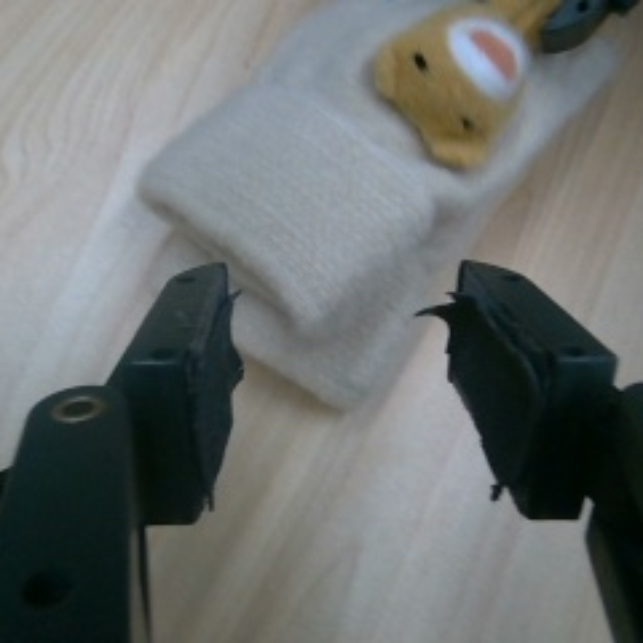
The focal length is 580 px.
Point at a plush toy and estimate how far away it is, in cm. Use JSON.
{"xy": [454, 62], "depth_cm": 15.5}
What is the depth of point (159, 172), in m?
0.165
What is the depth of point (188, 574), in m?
0.155
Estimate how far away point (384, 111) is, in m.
0.169
